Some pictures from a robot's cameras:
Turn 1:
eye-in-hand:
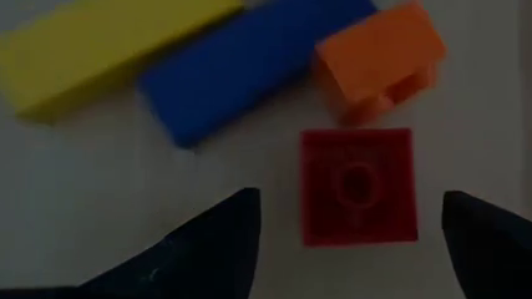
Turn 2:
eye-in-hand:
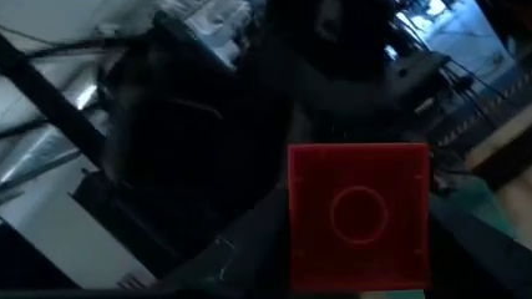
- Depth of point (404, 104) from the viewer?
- Roughly 96.0 centimeters
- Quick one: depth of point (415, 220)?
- Roughly 8.5 centimeters
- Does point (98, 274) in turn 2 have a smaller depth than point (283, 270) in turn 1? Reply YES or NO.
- NO
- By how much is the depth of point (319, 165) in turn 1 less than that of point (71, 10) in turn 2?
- 371.2 centimeters
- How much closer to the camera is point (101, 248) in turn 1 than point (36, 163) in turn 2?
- 451.4 centimeters
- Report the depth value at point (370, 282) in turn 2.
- Roughly 8.6 centimeters
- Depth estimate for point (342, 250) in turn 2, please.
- Roughly 8.7 centimeters
